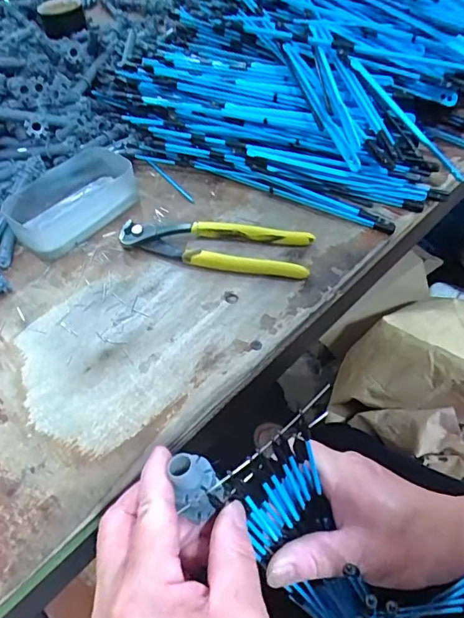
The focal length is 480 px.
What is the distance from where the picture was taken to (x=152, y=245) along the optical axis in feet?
1.394

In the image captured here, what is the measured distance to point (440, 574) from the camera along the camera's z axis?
25.2 cm

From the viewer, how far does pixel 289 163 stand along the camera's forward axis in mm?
452

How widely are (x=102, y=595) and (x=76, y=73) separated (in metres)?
0.566

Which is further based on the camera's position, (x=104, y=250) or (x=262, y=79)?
(x=262, y=79)

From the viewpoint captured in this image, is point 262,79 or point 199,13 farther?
point 199,13

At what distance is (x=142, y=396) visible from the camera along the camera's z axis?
1.102 ft

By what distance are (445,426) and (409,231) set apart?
0.331 meters

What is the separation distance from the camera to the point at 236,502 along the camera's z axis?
0.235m

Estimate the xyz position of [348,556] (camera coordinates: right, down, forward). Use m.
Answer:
(0.062, 0.132, 0.256)

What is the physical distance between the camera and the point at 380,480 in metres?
0.265

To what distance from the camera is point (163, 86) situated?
1.606 feet

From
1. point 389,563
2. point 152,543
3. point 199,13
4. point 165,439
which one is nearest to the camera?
point 152,543

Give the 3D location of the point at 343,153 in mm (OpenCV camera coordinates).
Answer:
(100, -139, 430)

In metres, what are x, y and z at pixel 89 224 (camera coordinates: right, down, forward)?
(-0.132, -0.078, 0.444)

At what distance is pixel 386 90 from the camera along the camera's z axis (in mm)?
441

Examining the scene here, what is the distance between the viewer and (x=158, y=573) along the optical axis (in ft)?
0.613

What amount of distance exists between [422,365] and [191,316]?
0.423 metres

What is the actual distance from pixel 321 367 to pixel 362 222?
1.877 ft

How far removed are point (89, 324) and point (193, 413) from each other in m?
0.119

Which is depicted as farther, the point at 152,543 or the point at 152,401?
the point at 152,401

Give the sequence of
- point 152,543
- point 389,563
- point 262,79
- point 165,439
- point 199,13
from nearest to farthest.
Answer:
point 152,543 → point 389,563 → point 165,439 → point 262,79 → point 199,13

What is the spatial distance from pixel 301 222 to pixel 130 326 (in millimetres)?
182
